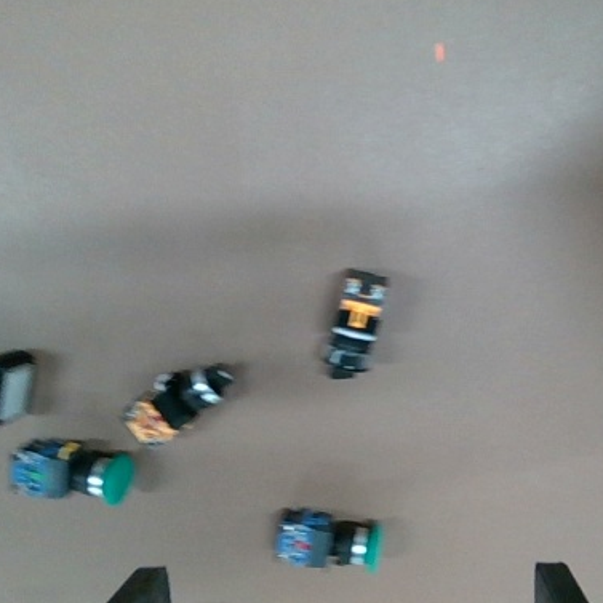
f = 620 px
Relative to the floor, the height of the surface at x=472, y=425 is 0 millimeters.
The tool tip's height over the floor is 299 millimeters.
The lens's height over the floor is 442 millimeters.
